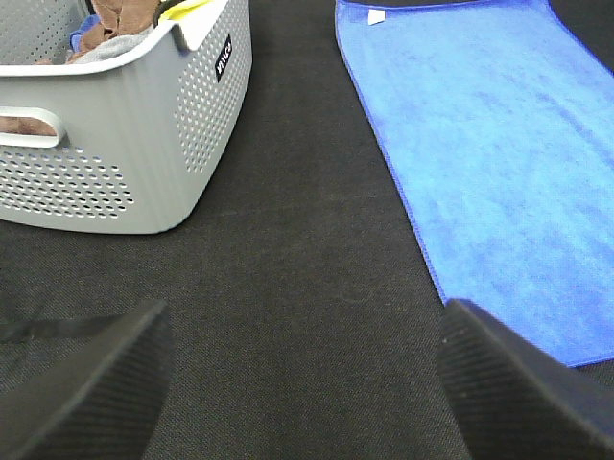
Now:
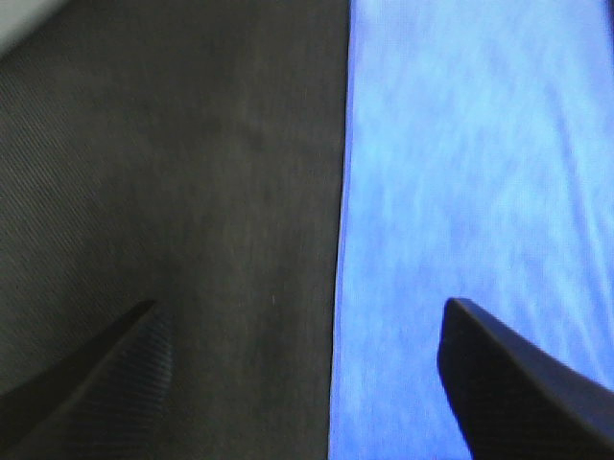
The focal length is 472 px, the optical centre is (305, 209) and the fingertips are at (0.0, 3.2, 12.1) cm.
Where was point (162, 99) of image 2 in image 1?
[278, 207]
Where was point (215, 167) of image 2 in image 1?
[320, 228]
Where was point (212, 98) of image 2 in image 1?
[305, 196]
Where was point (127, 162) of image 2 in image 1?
[270, 243]
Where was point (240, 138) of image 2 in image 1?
[328, 208]
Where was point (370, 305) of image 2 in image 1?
[460, 274]
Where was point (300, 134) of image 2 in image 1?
[364, 193]
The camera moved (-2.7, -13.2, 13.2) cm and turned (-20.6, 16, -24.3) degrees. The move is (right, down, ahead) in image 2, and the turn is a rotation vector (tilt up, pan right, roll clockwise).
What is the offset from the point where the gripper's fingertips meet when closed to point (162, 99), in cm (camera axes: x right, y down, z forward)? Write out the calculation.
Same point in image 1: (278, 207)
Lens distortion: small
Corrected for the turn = (278, 207) rotated by (20.6, -16, 24.3) degrees = (178, -15)
Parallax in y = -15 - 99 = -114 px
Pixels from centre = -15 - 209 = -224 px
Depth = (focal length × move down - pixels from centre × move ahead) / parallax = (472 × (-13.2) - (-224) × 13.2) / (-114) = (-6230.4 - (-2956.8)) / (-114) = -3273.6 / (-114) = 28.7 cm
Right of the camera = (x - centre x) × depth / focal length = (162 - 305) × 28.7 / 472 = -8.7 cm
Down from the camera = (y - centre y) × depth / focal length = (99 - 209) × 28.7 / 472 = -6.7 cm
From the fingertips = (right, down, depth) - fingertips = (-8.7, -6.7, 28.7) - (0.0, 3.2, 12.1) = (-8.7, -9.9, 16.6) cm
Between the fingers? no
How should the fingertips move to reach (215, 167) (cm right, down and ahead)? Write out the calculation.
Same point in image 1: (320, 228)
Lens distortion: small
Corrected for the turn = (320, 228) rotated by (20.6, -16, 24.3) degrees = (214, 30)
Parallax in y = 30 - 167 = -137 px
Pixels from centre = 30 - 209 = -179 px
Depth = (focal length × move down - pixels from centre × move ahead) / parallax = (472 × (-13.2) - (-179) × 13.2) / (-137) = (-6230.4 - (-2362.8)) / (-137) = -3867.6 / (-137) = 28.2 cm
Right of the camera = (x - centre x) × depth / focal length = (215 - 305) × 28.2 / 472 = -5.4 cm
Down from the camera = (y - centre y) × depth / focal length = (167 - 209) × 28.2 / 472 = -2.5 cm
From the fingertips = (right, down, depth) - fingertips = (-5.4, -2.5, 28.2) - (0.0, 3.2, 12.1) = (-5.4, -5.7, 16.1) cm
Between the fingers? no
